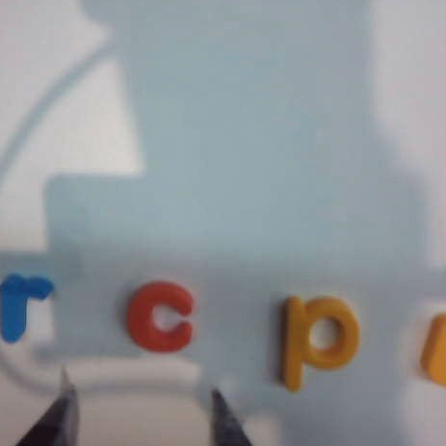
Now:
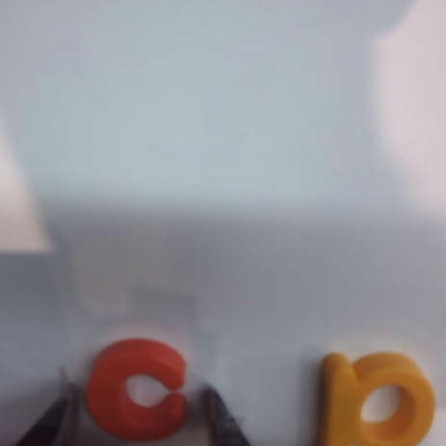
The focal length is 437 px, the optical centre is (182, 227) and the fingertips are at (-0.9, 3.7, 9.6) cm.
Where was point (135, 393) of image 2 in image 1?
[158, 319]
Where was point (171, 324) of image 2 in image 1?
[185, 271]
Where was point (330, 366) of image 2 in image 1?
[289, 305]
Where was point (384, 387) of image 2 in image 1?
[324, 319]
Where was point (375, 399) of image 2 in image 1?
[318, 327]
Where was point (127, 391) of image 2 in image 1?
[153, 316]
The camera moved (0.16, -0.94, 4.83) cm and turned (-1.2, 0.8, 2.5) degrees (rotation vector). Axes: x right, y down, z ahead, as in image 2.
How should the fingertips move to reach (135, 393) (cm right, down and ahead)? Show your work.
Same point in image 1: (158, 319)
Lens distortion: small
Without the rotation = (158, 319) rotated by (1.2, -0.8, -2.5) degrees = (156, 311)
Shift in y = 311 - 393 = -82 px
Pixels from centre = 311 - 227 = 84 px
Depth = (focal length · move down - pixels from centre · move ahead) / shift = (437 · (-0.94) - 84 · 4.83) / (-82) = (-410.78 - 405.72) / (-82) = -816.5 / (-82) = 10.0 cm
Right of the camera = (x - centre x) · depth / focal length = (135 - 182) · 10.0 / 437 = -1.1 cm
Down from the camera = (y - centre y) · depth / focal length = (393 - 227) · 10.0 / 437 = 3.8 cm
Offset = (right, down, depth) - fingertips = (-1.1, 3.8, 10.0) - (-0.9, 3.7, 9.6) = (-0.2, 0.1, 0.4) cm
Between the fingers? yes
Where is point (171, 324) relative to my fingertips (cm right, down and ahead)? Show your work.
Same point in image 1: (185, 271)
Lens distortion: small
Without the rotation = (185, 271) rotated by (1.2, -0.8, -2.5) degrees = (181, 262)
Shift in y = 262 - 324 = -62 px
Pixels from centre = 262 - 227 = 35 px
Depth = (focal length · move down - pixels from centre · move ahead) / shift = (437 · (-0.94) - 35 · 4.83) / (-62) = (-410.78 - 169.05) / (-62) = -579.83 / (-62) = 9.4 cm
Right of the camera = (x - centre x) · depth / focal length = (171 - 182) · 9.4 / 437 = -0.2 cm
Down from the camera = (y - centre y) · depth / focal length = (324 - 227) · 9.4 / 437 = 2.1 cm
Offset = (right, down, depth) - fingertips = (-0.2, 2.1, 9.4) - (-0.9, 3.7, 9.6) = (0.7, -1.6, -0.2) cm
Between the fingers? maybe
